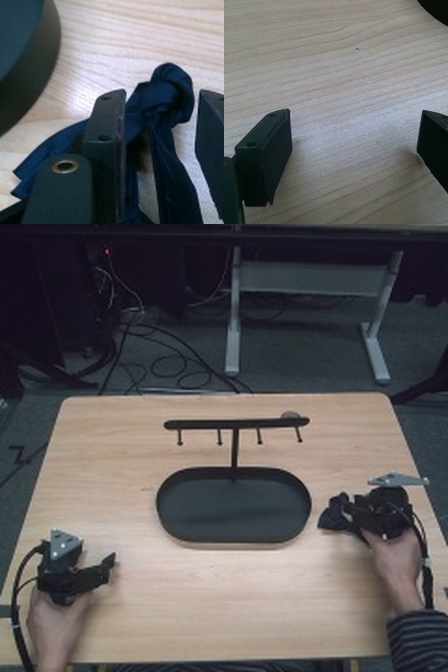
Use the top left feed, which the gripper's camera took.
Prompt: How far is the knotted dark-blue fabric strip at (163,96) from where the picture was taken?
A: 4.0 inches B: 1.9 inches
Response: A

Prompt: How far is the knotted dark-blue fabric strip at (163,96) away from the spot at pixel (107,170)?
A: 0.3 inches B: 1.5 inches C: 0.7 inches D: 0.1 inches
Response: B

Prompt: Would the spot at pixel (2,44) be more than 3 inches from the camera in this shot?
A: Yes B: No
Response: A

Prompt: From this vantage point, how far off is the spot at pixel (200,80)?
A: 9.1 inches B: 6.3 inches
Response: B

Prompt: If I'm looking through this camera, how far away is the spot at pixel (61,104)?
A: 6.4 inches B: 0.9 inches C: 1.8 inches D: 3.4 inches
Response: A

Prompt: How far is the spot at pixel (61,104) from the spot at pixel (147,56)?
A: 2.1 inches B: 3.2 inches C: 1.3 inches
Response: A

